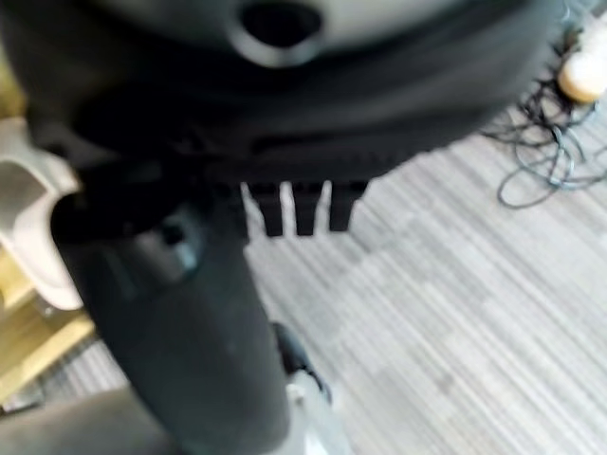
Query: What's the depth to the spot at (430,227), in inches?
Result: around 23.7 inches
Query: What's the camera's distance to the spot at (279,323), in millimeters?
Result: around 564 millimeters
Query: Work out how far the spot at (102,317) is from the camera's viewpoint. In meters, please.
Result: around 0.063 meters
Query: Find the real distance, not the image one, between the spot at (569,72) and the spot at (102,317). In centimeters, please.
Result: around 90.1 centimeters
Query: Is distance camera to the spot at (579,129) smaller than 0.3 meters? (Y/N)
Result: N
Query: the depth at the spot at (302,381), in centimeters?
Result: around 40.6 centimeters
